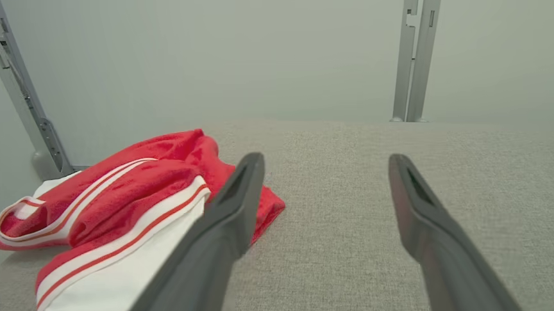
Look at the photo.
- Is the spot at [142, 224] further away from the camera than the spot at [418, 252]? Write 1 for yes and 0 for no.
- 1
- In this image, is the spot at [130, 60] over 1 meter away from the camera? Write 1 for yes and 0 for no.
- 0
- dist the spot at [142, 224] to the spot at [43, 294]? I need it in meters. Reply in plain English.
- It's about 0.078 meters.
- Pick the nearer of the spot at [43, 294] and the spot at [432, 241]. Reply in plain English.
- It looks like the spot at [432, 241] is nearer.
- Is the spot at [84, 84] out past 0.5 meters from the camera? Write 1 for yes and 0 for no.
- 1
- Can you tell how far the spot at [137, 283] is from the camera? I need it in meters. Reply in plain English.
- 0.210 meters, roughly.
